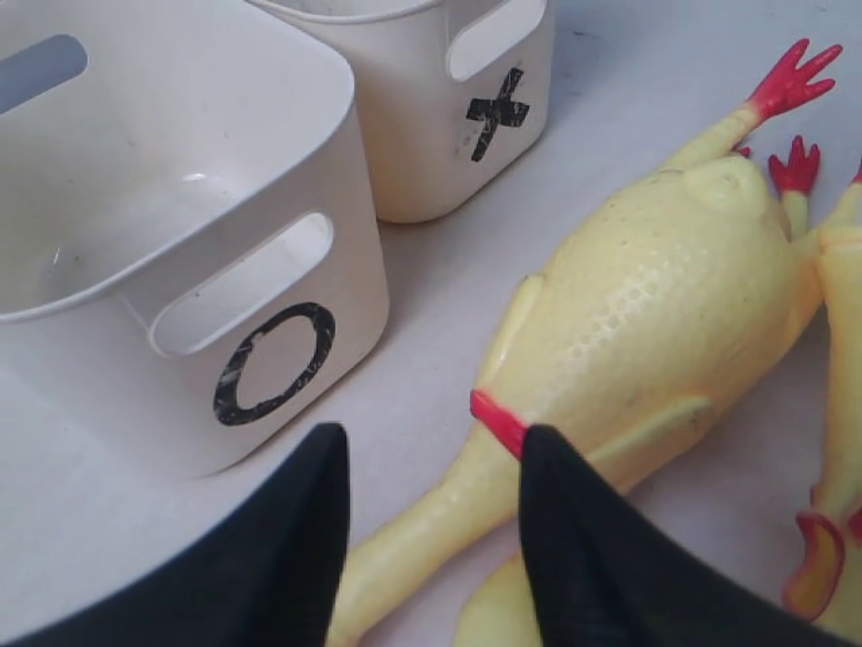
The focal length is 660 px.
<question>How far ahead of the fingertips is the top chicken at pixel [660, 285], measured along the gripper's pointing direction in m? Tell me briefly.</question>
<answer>Around 0.100 meters forward.</answer>
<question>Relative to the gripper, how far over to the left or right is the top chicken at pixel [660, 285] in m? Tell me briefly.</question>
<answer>Approximately 0.072 meters right.</answer>
